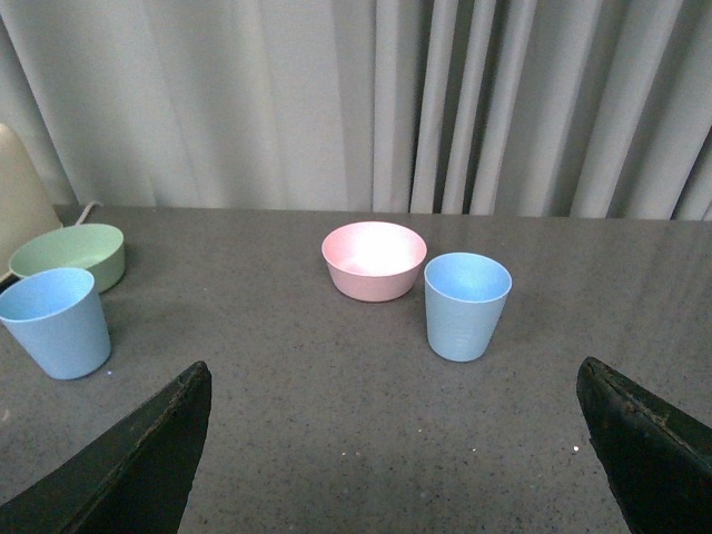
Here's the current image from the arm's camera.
- Tapping the blue cup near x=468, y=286 on its right edge sends it which way, away from the centre or toward the centre of the image? Format: JSON
- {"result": "toward the centre"}
- Does the blue cup fall inside the left half of the frame? Format: JSON
- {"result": "no"}
